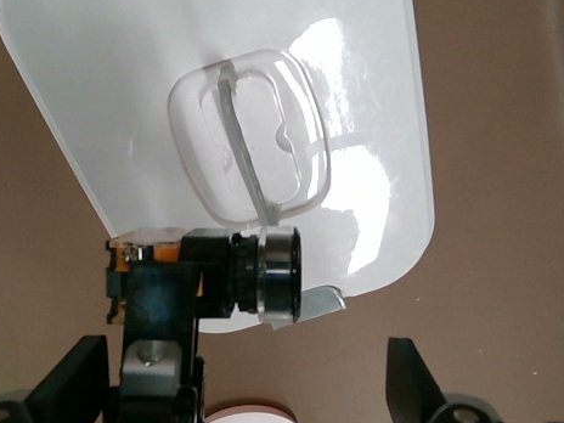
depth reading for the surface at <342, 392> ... 72 centimetres
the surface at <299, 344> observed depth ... 65 centimetres
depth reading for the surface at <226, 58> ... 28 centimetres
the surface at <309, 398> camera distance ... 72 centimetres
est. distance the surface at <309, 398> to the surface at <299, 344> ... 12 centimetres
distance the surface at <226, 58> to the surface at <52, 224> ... 31 centimetres
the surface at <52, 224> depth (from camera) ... 49 centimetres
